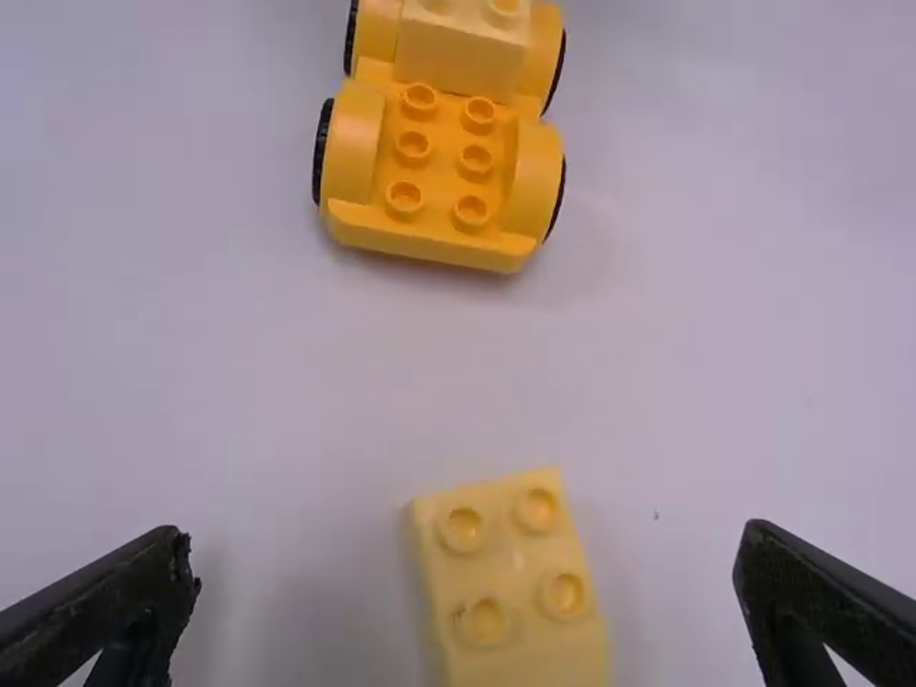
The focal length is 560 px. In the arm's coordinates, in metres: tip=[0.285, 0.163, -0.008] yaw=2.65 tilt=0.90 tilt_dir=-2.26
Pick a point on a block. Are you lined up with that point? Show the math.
Block: pixel (513, 619)
Spot straight below the gripper: (448, 560)
Offset right in the picture ≈ 0.012 m
Offset up in the picture ≈ -0.010 m
Picture right, in the arm's axes = (cos(yaw), sin(yaw)) = (cos(2.65), sin(2.65)) = (-0.882, 0.472)
Picture up, in the arm's axes = (-sin(yaw), cos(yaw)) = (-0.472, -0.882)
Move = offset right · picture right + offset up · picture up = 0.012 · (-0.882, 0.472) + (-0.010) · (-0.472, -0.882) = (-0.006, 0.014) m
Goal = tip + move = (0.285, 0.163) + (-0.006, 0.014) = (0.279, 0.177) m
Length of the move = √((-0.006)² + 0.014²) = 0.015 m
Lined up (within 0.02 m)? 0.015 < 0.02, so yes
